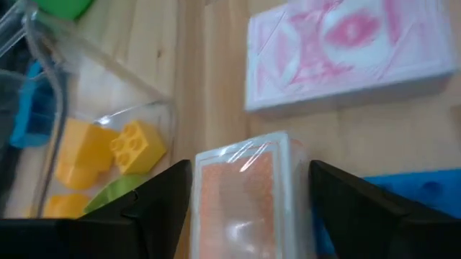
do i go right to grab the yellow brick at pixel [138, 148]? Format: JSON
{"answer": false}
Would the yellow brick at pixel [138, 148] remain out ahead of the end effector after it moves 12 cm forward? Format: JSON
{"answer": false}
